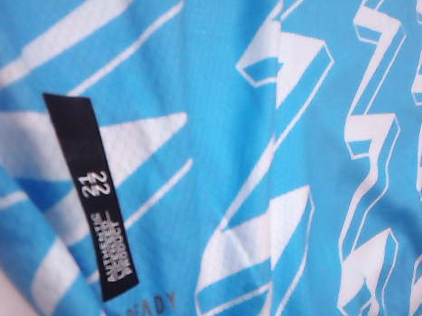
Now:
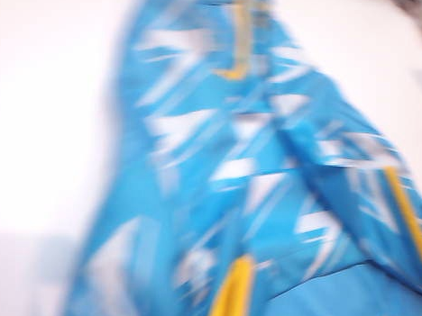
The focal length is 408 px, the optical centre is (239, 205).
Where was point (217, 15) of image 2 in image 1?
out of view
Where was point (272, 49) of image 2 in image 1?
out of view
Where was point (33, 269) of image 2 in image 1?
out of view
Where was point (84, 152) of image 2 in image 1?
out of view
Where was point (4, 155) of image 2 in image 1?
out of view
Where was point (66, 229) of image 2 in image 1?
out of view
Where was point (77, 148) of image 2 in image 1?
out of view
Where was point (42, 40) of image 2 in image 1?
out of view
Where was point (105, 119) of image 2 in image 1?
out of view
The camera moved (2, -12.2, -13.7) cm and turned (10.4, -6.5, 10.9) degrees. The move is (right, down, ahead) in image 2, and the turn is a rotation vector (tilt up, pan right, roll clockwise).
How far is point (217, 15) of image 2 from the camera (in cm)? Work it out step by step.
Same point in image 1: out of view, so can't triangulate
Estimated depth: about 40.1 cm
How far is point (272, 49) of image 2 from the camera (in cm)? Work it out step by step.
Same point in image 1: out of view, so can't triangulate
Estimated depth: about 43.9 cm
